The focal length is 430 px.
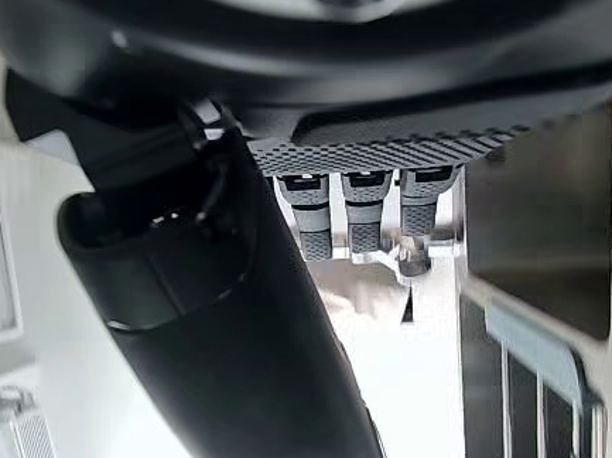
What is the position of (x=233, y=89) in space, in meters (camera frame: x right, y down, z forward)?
(-0.009, -0.016, 0.054)

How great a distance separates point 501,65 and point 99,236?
5.5 centimetres

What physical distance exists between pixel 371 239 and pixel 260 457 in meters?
0.121

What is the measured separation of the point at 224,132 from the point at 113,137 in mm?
14

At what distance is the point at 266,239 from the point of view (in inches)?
2.41

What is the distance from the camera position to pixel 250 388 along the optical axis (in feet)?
0.208

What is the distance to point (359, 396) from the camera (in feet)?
0.246

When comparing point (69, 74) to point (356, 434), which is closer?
point (69, 74)

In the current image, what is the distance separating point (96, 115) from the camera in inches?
2.16

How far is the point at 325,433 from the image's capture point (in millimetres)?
69

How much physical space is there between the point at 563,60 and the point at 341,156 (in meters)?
0.044

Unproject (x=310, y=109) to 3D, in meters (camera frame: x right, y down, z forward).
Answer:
(0.001, -0.016, 0.059)

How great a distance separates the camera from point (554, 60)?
5.3 centimetres

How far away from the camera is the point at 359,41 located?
0.049 meters

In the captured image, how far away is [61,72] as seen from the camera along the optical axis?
50 mm

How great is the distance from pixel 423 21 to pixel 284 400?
5.4 centimetres

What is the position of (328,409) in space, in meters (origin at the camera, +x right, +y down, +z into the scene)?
(0.004, 0.030, 0.068)

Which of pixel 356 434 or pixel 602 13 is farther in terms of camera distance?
pixel 356 434

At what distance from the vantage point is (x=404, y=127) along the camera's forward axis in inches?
2.61

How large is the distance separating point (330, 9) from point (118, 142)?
0.029 meters
